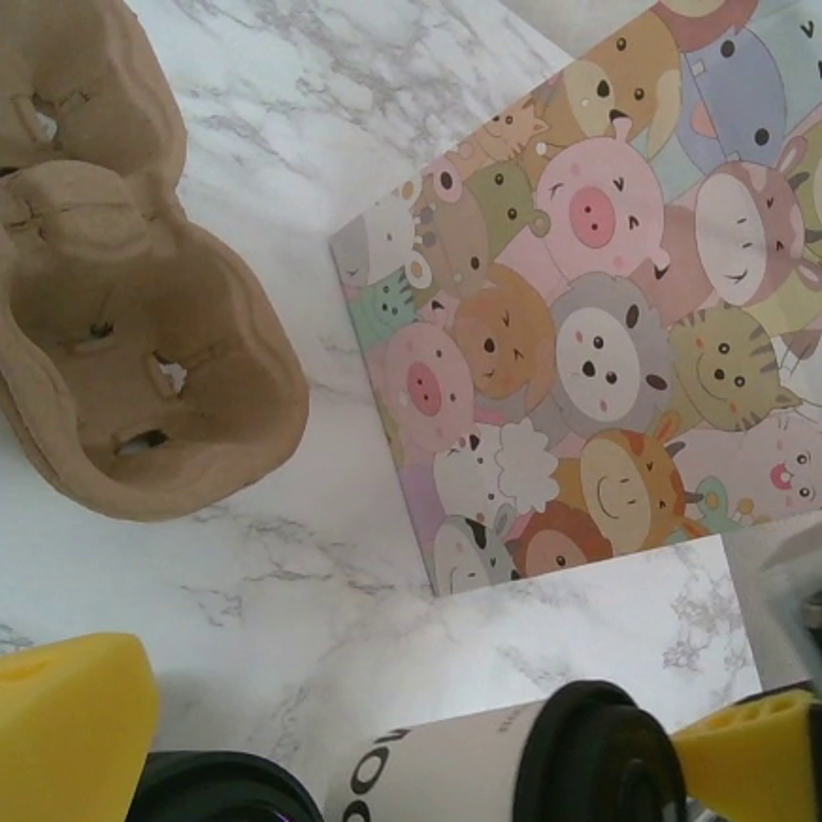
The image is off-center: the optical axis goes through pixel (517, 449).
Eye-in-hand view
Query: pos of the cup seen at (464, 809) relative to cam, x right, y down, z forward, in cm
Result: (-1.7, 11.3, 22.9)
